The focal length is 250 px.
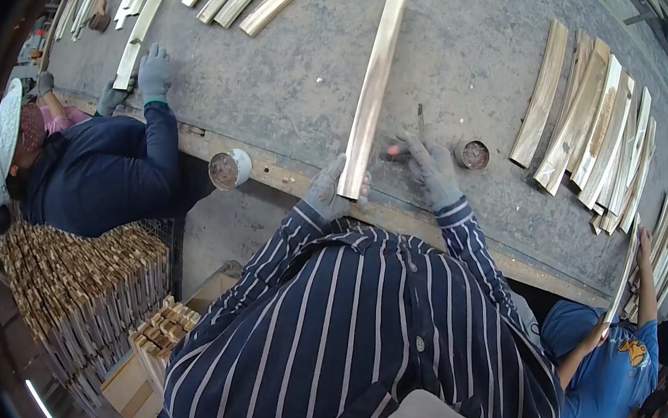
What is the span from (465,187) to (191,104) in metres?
0.634

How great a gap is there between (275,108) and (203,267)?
1.530 meters

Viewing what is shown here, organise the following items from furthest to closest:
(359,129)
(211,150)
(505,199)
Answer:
(211,150), (505,199), (359,129)

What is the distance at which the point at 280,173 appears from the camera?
505mm

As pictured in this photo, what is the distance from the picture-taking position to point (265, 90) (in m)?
0.470

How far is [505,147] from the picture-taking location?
1.374 ft

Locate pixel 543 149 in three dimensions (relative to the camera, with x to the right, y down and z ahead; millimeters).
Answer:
(445, -132, 392)

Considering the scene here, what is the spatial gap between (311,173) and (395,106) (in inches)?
8.20

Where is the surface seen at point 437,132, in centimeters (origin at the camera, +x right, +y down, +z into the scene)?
(19.5, -14.8, 44.0)

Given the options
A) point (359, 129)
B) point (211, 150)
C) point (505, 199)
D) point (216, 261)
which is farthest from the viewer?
point (216, 261)

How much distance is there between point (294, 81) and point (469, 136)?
0.361 metres

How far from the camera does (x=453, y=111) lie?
424 mm

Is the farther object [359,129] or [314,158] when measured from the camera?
[314,158]

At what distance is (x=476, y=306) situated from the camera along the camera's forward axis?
0.200m

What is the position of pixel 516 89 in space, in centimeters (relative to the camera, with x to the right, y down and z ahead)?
(37.1, -25.0, 37.7)

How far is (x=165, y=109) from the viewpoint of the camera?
438 mm

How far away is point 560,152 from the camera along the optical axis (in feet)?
1.132

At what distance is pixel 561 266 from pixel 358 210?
21.41 inches

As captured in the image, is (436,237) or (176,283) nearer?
(436,237)

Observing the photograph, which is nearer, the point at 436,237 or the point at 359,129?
the point at 359,129

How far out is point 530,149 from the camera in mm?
390

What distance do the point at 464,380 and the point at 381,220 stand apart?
1.205 feet

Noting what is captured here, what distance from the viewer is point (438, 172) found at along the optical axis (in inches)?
13.59
